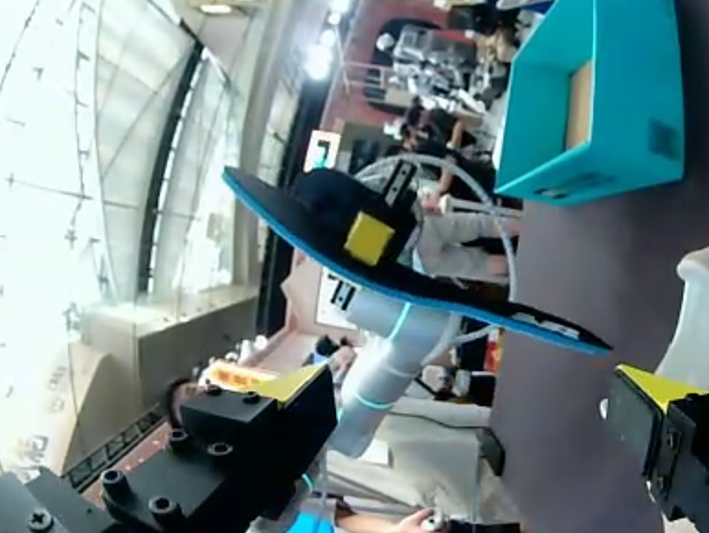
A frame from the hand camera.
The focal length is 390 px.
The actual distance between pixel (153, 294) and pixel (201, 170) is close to 7.1 feet.
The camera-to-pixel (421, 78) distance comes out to 14.6 feet.
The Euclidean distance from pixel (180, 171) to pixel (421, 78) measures 13.2 feet.
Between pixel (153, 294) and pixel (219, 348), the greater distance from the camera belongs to pixel (219, 348).
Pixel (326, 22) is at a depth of 18.6 feet.
